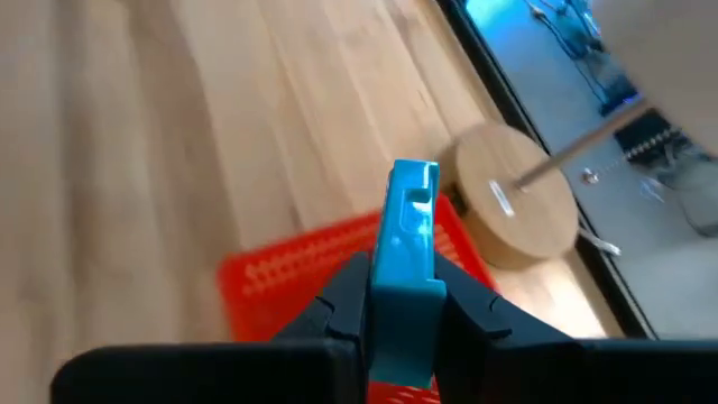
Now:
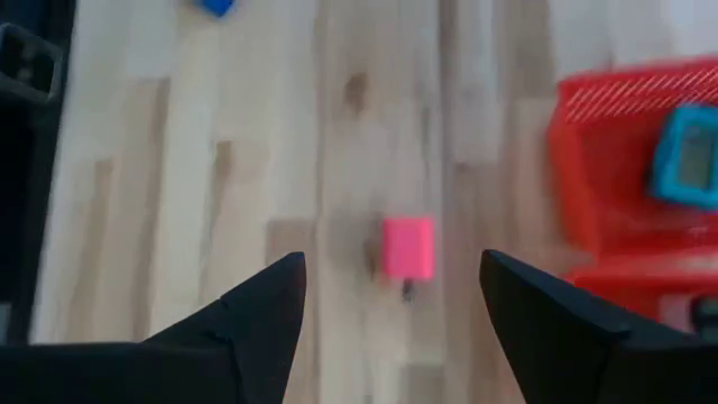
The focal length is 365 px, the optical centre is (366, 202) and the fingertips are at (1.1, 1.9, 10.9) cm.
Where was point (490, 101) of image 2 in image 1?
[156, 282]
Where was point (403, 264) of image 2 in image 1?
out of view
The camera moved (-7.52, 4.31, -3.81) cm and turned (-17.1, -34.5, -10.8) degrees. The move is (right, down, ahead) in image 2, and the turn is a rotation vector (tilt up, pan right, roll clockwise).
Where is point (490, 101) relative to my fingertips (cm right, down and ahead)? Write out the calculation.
Same point in image 1: (156, 282)
Lens distortion: small
With the camera's turn undone = (156, 282) rotated by (17.1, 34.5, 10.8) degrees = (397, 150)
Shift in x = 397 - 490 = -93 px
Pixels from centre = 397 - 366 = 31 px
Depth = (focal length * move right - pixels from centre * move ahead) / shift = (365 * (-7.52) - 31 * (-3.81)) / (-93) = (-2744.8 - (-118.11)) / (-93) = -2626.69 / (-93) = 28.2 cm
Right of the camera = (x - centre x) * depth / focal length = (490 - 366) * 28.2 / 365 = 9.6 cm
Down from the camera = (y - centre y) * depth / focal length = (101 - 202) * 28.2 / 365 = -7.8 cm
Offset = (right, down, depth) - fingertips = (9.6, -7.8, 28.2) - (1.1, 1.9, 10.9) = (8.5, -9.7, 17.3) cm
Between the fingers? no
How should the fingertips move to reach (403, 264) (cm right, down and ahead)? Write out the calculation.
Same point in image 1: out of view, so can't triangulate
Depth by eye ≈ 22.7 cm
Right of the camera = (x - centre x) * depth / focal length = (403 - 366) * 22.7 / 365 = 2.3 cm
Down from the camera = (y - centre y) * depth / focal length = (264 - 202) * 22.7 / 365 = 3.9 cm
Offset = (right, down, depth) - fingertips = (2.3, 3.9, 22.7) - (1.1, 1.9, 10.9) = (1.2, 2.0, 11.8) cm
Between the fingers? no
